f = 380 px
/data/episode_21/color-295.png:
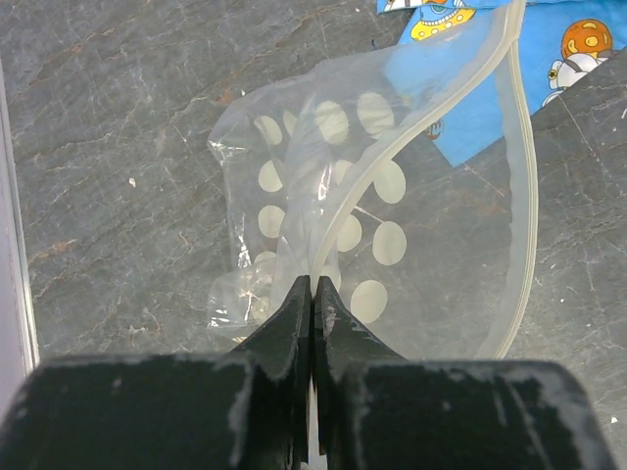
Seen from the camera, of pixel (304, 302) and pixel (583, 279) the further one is pixel (583, 279).
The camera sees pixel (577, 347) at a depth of 29.1 cm.
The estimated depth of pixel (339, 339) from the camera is 8.7 cm.
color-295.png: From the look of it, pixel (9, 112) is 41.7 cm from the camera.
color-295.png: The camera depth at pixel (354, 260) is 32.2 cm.
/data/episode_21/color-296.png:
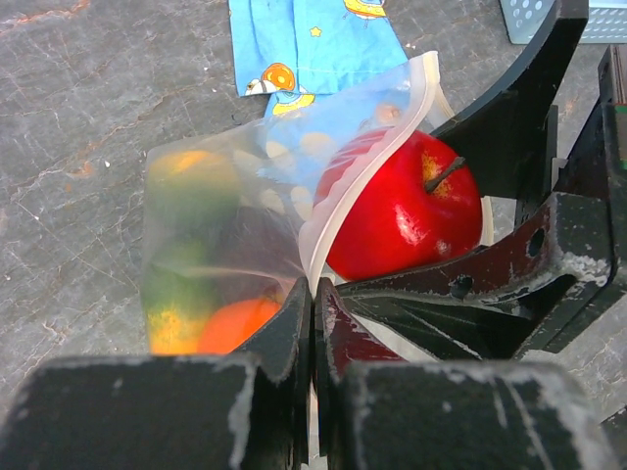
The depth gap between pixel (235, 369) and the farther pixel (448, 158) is 13.7 cm.
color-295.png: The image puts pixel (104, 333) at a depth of 39.2 cm.
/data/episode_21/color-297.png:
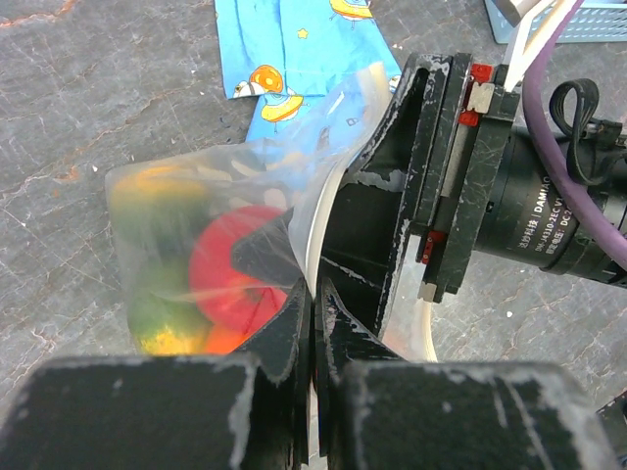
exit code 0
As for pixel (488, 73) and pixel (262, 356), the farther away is pixel (488, 73).
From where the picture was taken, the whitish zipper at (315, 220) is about 13.3 cm away.
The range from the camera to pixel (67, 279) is 32.0 cm.
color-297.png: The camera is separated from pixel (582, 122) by 14.0 cm.
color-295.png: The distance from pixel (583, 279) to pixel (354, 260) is 17.7 cm.
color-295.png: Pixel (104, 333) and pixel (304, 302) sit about 36.1 cm from each other.
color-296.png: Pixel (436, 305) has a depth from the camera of 14.8 cm.
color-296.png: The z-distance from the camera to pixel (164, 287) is 32.7 cm.
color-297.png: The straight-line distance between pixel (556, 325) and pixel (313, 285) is 44.1 cm.
